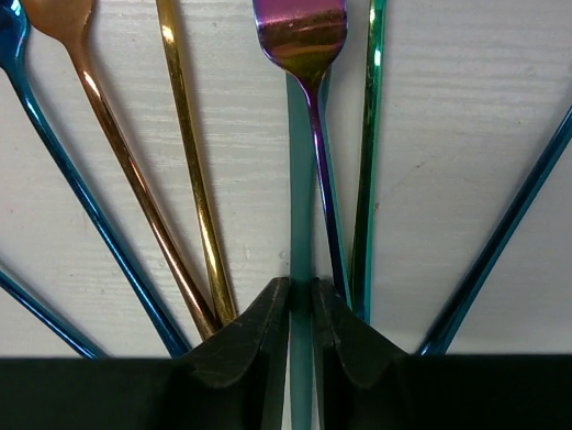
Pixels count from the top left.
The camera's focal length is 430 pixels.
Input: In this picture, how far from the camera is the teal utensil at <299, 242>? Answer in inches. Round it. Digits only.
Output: 6
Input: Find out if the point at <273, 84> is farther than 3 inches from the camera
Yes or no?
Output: yes
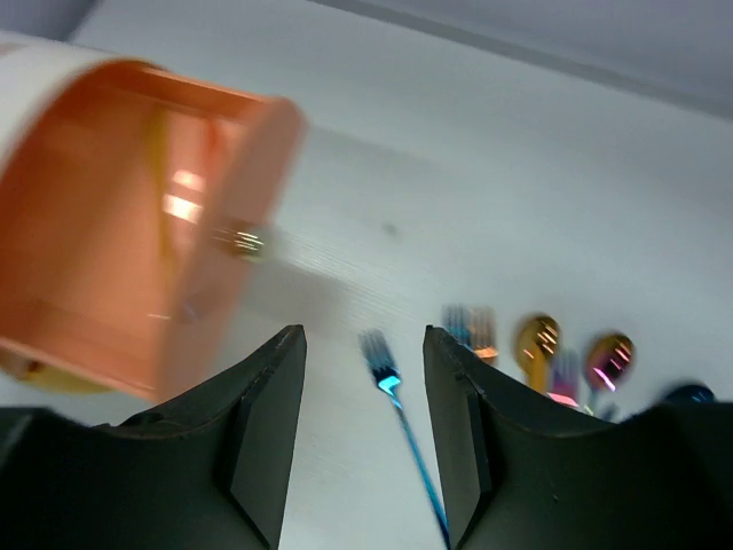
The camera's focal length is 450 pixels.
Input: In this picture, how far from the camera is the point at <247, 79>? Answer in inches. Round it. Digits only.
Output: 21
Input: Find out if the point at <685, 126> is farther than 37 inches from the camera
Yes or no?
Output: no
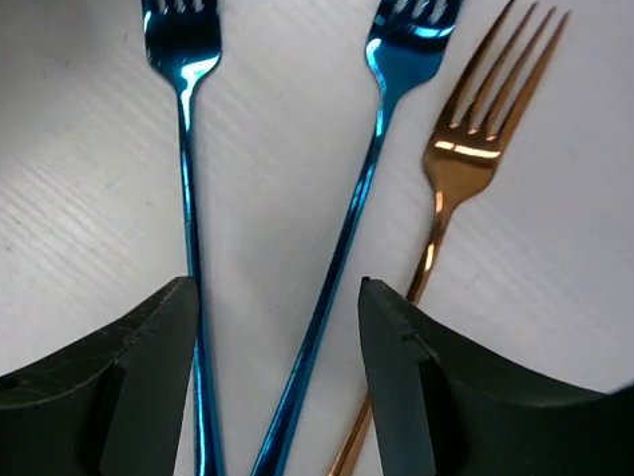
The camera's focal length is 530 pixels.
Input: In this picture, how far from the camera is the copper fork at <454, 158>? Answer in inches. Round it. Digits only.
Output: 7
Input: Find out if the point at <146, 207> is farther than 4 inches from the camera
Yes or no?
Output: yes
